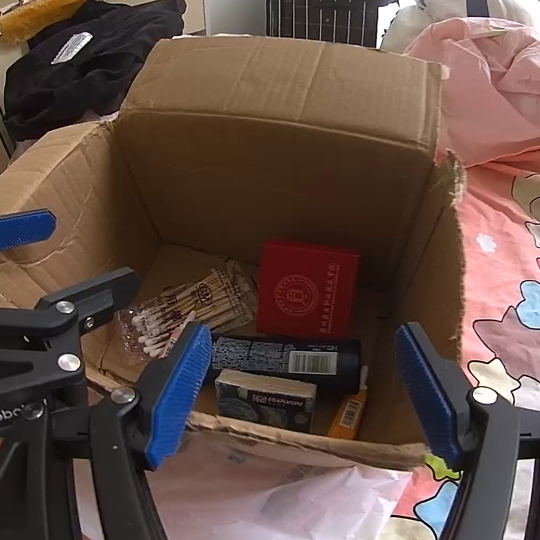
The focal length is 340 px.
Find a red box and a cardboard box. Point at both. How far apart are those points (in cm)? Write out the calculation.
Red box: pixel (306, 283), depth: about 23.6 cm
Cardboard box: pixel (236, 144), depth: about 21.8 cm
Gap in the image plane: about 10.6 cm
Depth gap = 23.6 - 21.8 = 1.8 cm
Distance = sqrt(gap in the image plane^2 + depth gap^2) = sqrt(10.6^2 + 1.8^2) = 10.8 cm
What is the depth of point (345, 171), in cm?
21.0
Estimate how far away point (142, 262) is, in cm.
30.2
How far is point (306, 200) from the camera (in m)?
0.237
